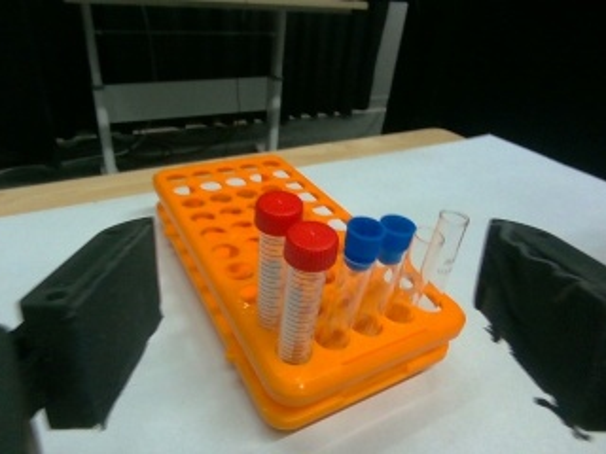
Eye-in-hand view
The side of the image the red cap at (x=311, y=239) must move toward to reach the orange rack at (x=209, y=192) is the left.
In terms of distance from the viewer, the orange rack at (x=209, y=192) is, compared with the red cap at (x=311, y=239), farther.
